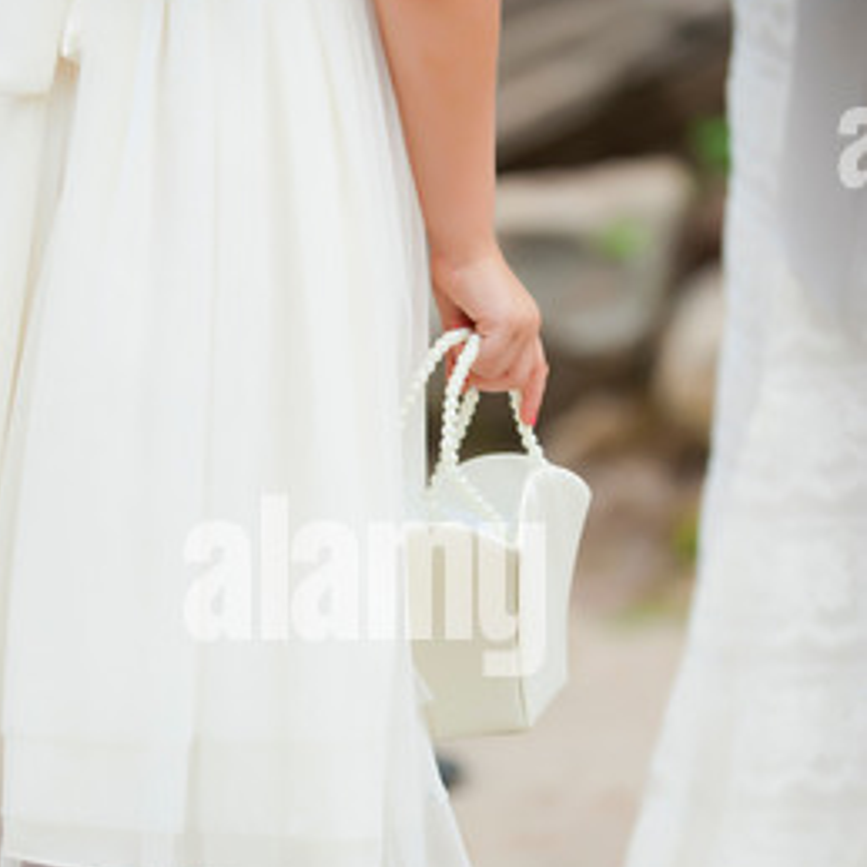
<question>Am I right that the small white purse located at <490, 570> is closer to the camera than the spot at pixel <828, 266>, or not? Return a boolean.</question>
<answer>True</answer>
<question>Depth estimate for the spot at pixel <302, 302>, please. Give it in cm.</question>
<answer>149.7 centimetres.</answer>
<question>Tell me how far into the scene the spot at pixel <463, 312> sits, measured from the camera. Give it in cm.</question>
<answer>158.0 centimetres.</answer>
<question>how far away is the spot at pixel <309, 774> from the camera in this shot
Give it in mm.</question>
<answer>1485 millimetres.</answer>
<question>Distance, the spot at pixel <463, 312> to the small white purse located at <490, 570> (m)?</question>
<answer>0.163 metres.</answer>
